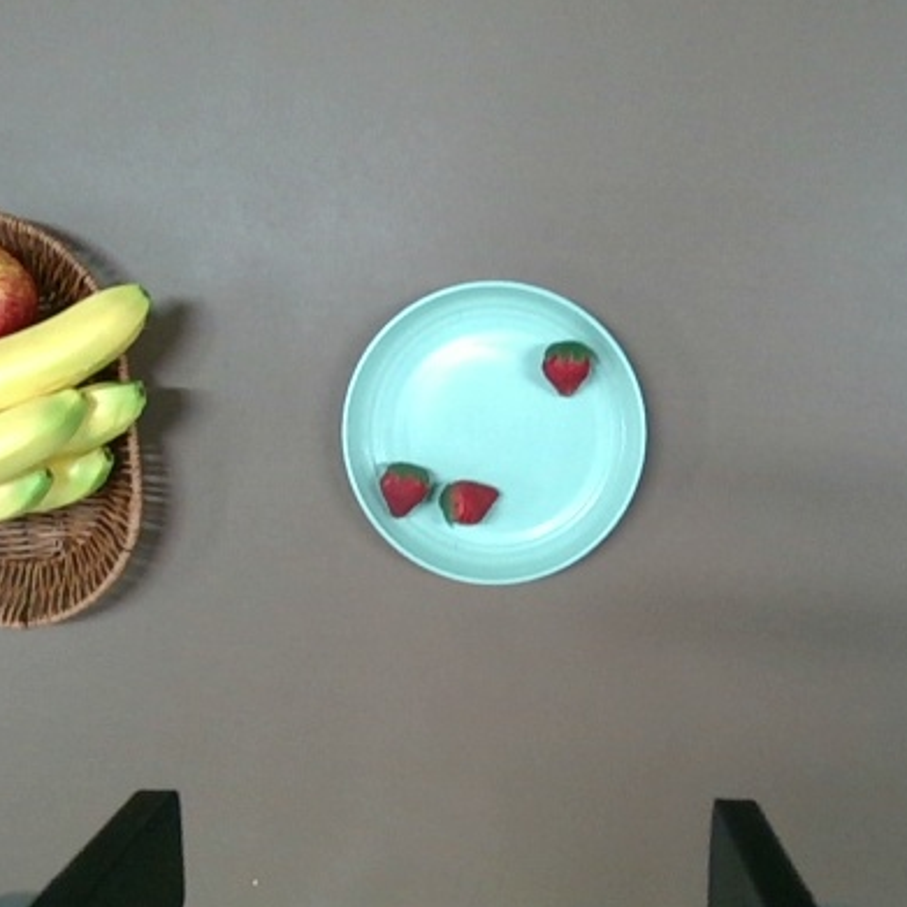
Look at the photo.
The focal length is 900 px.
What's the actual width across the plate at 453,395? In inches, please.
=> The width of the plate at 453,395 is 7.8 in.
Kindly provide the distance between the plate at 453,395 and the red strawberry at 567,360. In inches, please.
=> The plate at 453,395 and the red strawberry at 567,360 are 3.3 in apart.
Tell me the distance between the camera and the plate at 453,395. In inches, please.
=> The distance between the lens and the plate at 453,395 is 23.9 in.
